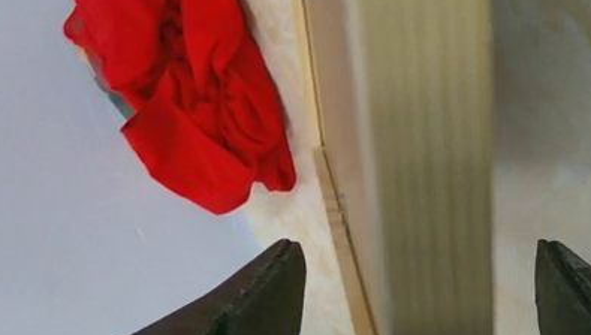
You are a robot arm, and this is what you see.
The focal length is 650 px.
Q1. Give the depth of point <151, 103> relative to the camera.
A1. 21.3 in

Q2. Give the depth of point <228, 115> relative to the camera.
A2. 19.6 in

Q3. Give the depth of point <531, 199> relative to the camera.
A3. 12.7 in

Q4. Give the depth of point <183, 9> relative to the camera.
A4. 19.8 in

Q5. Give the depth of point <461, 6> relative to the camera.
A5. 3.7 in

